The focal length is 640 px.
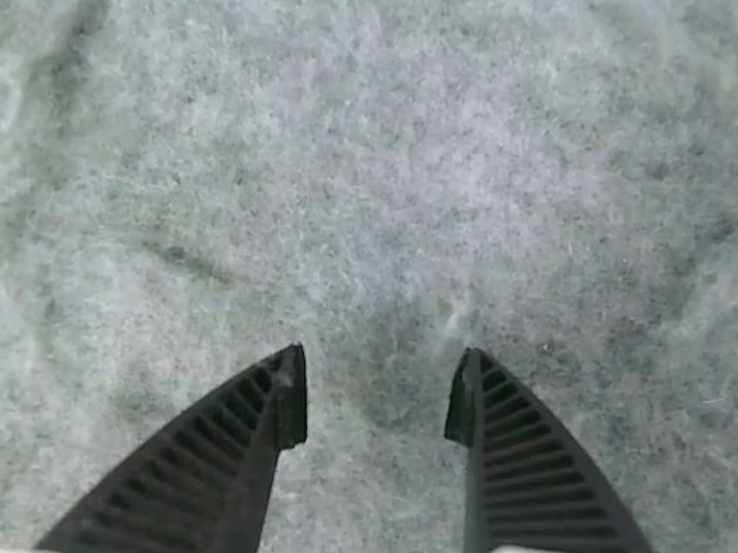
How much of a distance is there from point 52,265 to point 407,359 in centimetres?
8.9

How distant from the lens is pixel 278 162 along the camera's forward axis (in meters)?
0.156

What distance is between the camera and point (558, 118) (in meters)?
0.157

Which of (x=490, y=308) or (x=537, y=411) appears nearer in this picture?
(x=537, y=411)

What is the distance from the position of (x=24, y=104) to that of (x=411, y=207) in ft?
0.332

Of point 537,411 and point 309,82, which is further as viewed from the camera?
point 309,82

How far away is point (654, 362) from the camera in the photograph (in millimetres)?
151

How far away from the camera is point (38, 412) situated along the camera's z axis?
5.86 inches

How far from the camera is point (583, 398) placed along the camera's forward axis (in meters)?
0.150

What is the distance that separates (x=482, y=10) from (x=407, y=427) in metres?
0.103

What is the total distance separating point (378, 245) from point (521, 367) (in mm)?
44

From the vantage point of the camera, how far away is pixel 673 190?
15.5 cm

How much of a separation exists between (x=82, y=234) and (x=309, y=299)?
0.058 meters

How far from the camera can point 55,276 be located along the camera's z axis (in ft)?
0.501

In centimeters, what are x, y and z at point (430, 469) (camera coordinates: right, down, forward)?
(1.4, 4.4, 14.8)

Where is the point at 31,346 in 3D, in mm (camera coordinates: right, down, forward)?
(-81, 17, 151)

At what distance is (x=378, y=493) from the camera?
0.484 feet

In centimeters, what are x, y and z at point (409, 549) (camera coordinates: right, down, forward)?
(0.9, 6.1, 14.6)

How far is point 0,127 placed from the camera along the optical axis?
15.6 cm

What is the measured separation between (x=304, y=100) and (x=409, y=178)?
3.2 centimetres

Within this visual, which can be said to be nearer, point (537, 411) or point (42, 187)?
point (537, 411)
